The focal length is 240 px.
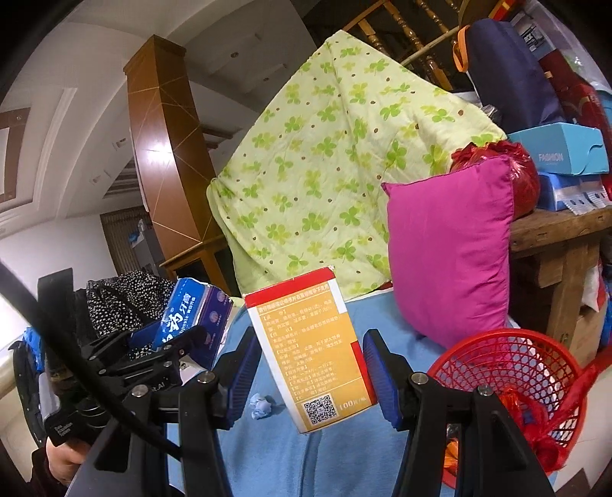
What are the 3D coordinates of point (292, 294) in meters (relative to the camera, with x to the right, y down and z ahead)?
(-0.009, 0.013, 0.115)

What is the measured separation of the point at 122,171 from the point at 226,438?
4191 millimetres

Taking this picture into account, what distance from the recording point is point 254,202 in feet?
4.004

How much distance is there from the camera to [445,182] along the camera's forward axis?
0.335 meters

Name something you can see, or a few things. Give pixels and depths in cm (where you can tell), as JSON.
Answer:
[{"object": "red basket", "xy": [508, 359]}, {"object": "orange medicine box", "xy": [312, 353], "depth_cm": 11.0}, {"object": "pink pillow", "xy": [451, 248], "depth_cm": 32.9}]

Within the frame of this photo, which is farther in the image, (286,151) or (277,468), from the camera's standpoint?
(286,151)

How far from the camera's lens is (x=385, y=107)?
2.159ft

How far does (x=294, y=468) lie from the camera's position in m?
0.294

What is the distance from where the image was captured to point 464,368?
0.890ft

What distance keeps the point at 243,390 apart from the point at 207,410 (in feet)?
0.085

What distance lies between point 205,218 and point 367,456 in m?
1.340

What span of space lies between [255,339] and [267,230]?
45.04 inches

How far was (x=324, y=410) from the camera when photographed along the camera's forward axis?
0.103 m

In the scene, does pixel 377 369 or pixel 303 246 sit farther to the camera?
pixel 303 246

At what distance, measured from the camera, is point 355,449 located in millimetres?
301

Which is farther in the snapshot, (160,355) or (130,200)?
(130,200)

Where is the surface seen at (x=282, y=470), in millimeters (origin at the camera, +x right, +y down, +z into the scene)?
(-47, 349, 293)

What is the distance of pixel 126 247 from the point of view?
11.827ft
